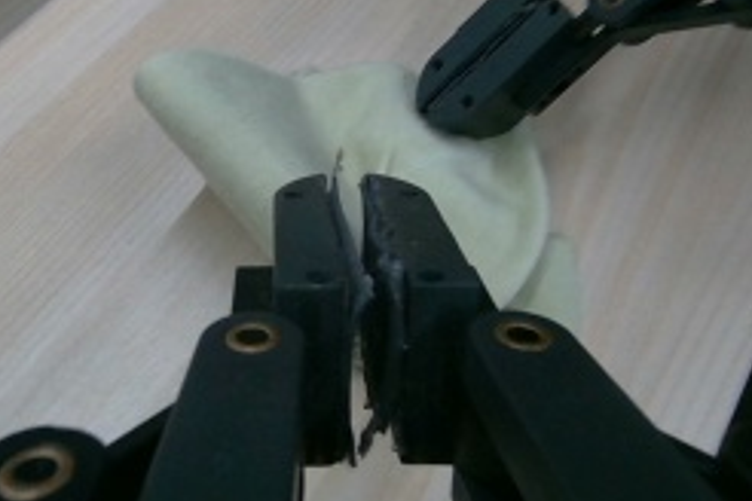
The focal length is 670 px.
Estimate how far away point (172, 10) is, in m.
0.211
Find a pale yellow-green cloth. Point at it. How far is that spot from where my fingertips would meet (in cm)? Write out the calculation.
Where the fingertips would meet: pixel (350, 227), depth ≈ 11.4 cm
Pale yellow-green cloth: pixel (264, 129), depth ≈ 12.9 cm
Forward = object depth - fingertip depth = 12.9 - 11.4 = 1.5 cm
Right of the fingertips ≈ -1.5 cm
Down from the fingertips ≈ -1.8 cm
Distance = sqrt(forward^2 + right^2 + down^2) = sqrt(1.5^2 + (-1.5)^2 + (-1.8)^2) = 2.8 cm
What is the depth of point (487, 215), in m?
0.148
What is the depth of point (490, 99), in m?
0.150
